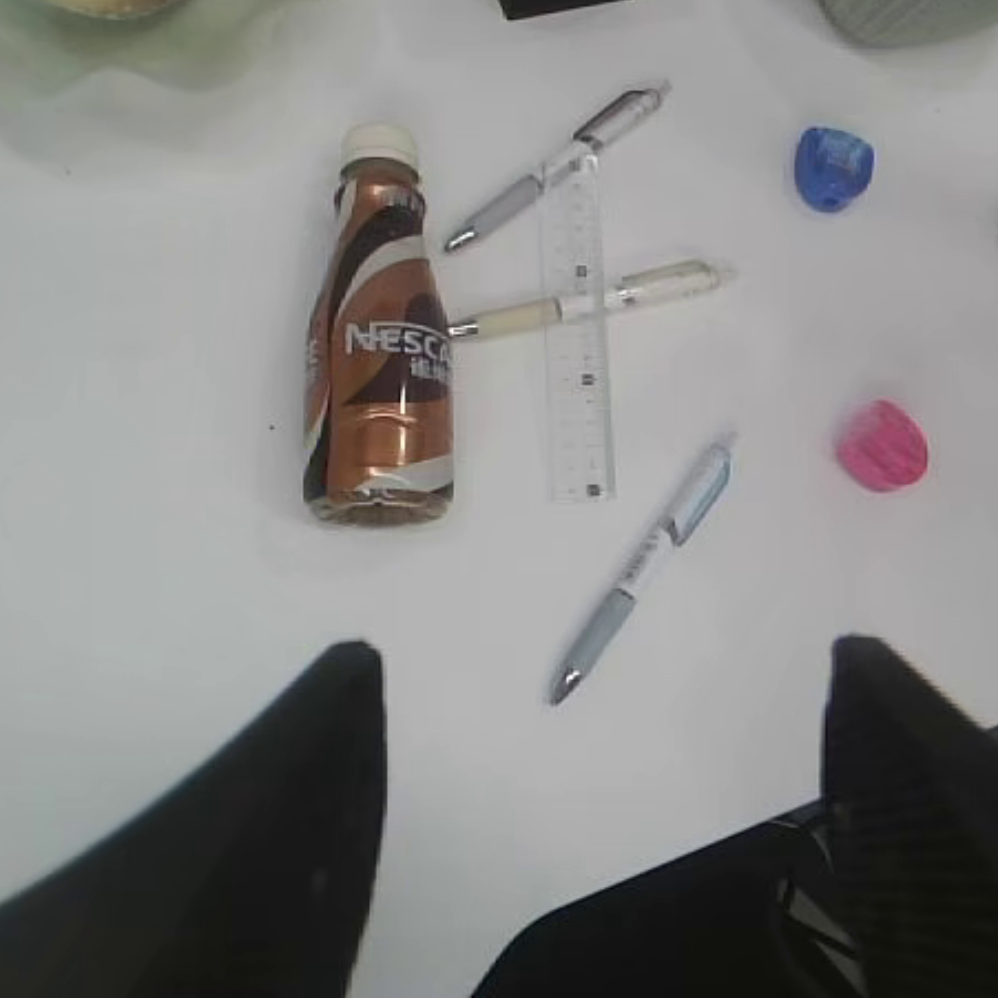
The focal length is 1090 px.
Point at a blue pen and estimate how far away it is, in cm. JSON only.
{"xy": [707, 479], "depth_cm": 48.7}
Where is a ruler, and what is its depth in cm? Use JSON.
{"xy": [578, 377], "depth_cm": 48.7}
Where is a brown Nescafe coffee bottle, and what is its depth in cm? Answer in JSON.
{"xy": [377, 346], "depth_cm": 41.0}
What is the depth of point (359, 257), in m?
0.427
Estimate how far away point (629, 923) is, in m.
0.437
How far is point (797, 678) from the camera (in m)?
0.482
